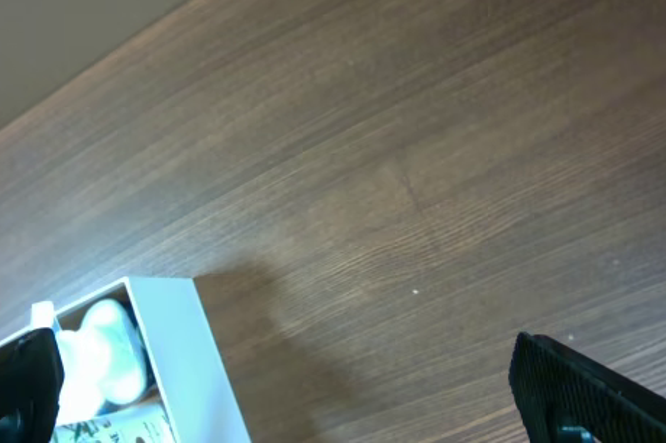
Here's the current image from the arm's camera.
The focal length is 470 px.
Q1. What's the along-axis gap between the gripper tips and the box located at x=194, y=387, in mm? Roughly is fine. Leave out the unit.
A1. 200

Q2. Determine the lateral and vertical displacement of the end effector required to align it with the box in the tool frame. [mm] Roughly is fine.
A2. left by 85, down by 236

